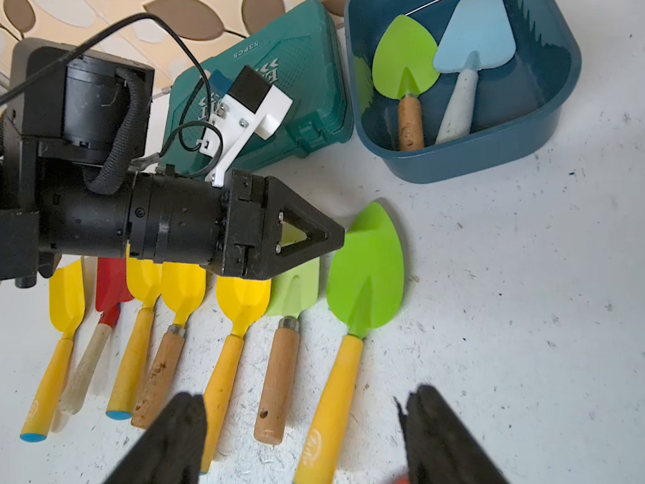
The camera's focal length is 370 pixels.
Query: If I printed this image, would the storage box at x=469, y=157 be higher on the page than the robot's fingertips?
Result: yep
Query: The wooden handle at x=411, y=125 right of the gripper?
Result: yep
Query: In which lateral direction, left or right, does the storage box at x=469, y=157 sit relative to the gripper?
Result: right
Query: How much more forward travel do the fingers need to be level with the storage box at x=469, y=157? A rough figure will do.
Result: 21 centimetres
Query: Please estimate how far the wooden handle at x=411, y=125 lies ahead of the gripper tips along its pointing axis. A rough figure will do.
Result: 27 centimetres
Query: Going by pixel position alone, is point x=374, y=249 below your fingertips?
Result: nope
